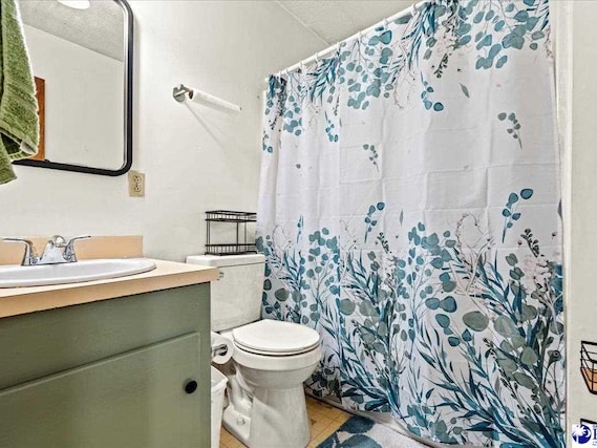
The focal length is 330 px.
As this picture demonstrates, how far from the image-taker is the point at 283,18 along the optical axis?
7.08ft

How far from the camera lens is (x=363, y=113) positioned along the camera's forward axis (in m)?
1.52

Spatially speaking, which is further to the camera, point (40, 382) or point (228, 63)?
point (228, 63)

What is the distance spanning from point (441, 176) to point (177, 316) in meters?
1.06

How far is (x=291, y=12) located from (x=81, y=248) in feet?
6.29

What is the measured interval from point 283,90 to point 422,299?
4.50ft

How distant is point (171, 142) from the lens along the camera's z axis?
5.15 feet

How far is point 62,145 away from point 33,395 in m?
0.91

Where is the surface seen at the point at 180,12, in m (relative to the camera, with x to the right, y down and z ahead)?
(-0.57, -1.03, 1.61)

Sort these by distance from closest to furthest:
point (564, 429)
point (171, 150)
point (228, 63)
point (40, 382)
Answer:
point (40, 382), point (564, 429), point (171, 150), point (228, 63)

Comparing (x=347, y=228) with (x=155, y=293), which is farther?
(x=347, y=228)

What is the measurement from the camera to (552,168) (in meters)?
1.09

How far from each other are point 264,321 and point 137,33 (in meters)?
1.44

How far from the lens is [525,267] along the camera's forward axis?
3.69ft

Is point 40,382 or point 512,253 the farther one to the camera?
point 512,253

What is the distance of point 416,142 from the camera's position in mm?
1351

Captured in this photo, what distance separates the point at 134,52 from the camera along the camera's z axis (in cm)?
145

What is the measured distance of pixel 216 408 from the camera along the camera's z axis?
4.00ft

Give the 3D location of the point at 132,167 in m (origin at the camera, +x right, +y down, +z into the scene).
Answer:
(-0.71, -0.24, 1.43)

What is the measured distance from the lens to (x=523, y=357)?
1.14 meters

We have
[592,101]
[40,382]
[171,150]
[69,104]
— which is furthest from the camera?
[171,150]

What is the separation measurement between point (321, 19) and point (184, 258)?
1806 mm

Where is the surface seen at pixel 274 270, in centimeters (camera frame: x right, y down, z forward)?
(-14, 26, 188)
